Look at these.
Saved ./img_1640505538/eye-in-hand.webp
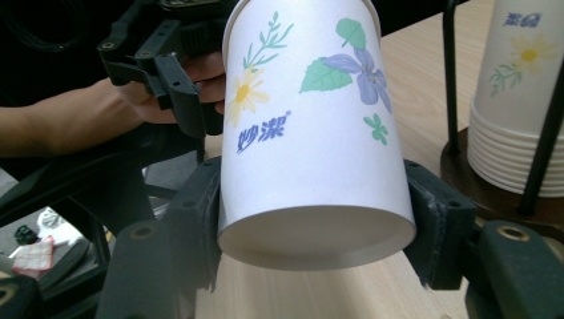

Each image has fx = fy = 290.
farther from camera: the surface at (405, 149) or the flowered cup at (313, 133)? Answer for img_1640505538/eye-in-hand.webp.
The surface at (405, 149)

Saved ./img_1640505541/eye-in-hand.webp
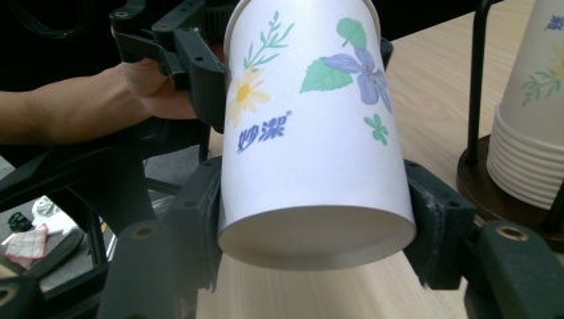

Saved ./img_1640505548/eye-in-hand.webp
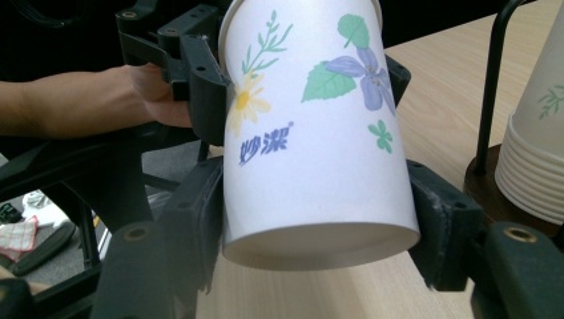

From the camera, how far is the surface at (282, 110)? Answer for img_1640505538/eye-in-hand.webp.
62 millimetres

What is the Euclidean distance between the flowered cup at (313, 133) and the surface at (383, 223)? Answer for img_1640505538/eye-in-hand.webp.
27 millimetres

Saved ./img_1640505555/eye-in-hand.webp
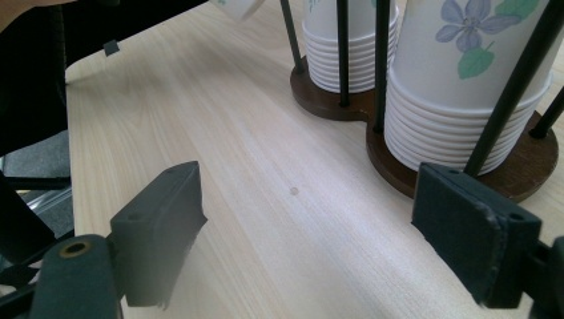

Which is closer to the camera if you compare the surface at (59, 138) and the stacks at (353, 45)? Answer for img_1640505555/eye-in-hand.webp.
The stacks at (353, 45)

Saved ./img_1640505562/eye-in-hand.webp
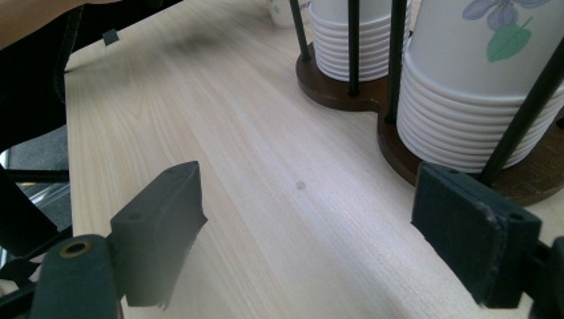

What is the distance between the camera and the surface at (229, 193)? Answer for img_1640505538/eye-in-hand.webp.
66 millimetres

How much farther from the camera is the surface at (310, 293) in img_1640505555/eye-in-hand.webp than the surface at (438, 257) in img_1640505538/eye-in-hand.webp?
85 millimetres

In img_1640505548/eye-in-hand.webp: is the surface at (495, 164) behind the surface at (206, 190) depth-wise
Yes

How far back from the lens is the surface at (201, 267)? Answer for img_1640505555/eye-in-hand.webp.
177 millimetres

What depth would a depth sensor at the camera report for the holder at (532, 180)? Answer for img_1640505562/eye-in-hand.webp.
144 millimetres

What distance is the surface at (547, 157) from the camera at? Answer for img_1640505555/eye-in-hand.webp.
162 millimetres

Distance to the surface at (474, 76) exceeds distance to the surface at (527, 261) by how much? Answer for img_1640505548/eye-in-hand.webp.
280 millimetres

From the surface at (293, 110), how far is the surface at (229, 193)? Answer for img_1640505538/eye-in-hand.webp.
23 millimetres

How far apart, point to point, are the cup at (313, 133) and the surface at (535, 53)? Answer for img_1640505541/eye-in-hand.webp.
152 millimetres

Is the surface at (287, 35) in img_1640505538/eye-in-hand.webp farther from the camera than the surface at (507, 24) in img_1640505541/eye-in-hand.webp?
No

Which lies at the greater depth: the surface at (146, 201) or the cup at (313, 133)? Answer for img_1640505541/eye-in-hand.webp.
The surface at (146, 201)

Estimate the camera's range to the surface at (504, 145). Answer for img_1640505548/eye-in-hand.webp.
184 millimetres

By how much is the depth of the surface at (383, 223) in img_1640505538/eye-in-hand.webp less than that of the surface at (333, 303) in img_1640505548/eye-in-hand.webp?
113 millimetres

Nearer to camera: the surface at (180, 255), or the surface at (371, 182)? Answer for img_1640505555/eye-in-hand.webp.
The surface at (180, 255)

